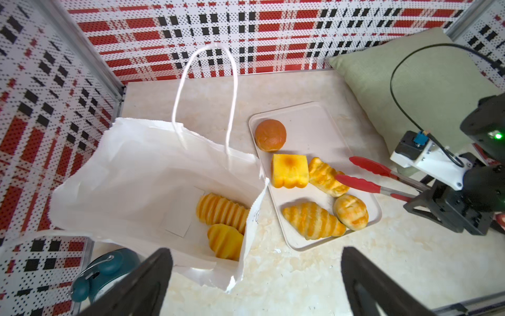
How far back from the lens is the small striped roll at pixel (351,212)? (in cm) Return JSON.
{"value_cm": 41.3}

How far would my fingertips travel in a straight line to get to the paper bag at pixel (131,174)? (in cm) Return JSON.
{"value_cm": 27.9}

Given the gripper's current pointing direction, how far ahead of the fingertips is the square toast? (in cm) Return JSON.
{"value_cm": 32.0}

How far past the fingertips, in the pointing direction, is the twisted roll at pixel (327,177)? (in cm) Return JSON.
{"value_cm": 32.1}

From the wrist camera view, how far is the croissant from the fingertips? (in cm) Return JSON.
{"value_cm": 34.0}

Sideways adjustment for the twisted roll at pixel (327,177)? (in cm) Return JSON. Use signs: + is right.
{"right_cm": 18.5}

fingertips to the round bun, forward component along the gripper's pointing direction only? (in cm) Return JSON.
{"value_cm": 40.1}

What distance along the pointing axis separates the jaws from the ridged loaf? (in cm) Return JSON.
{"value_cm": 24.6}

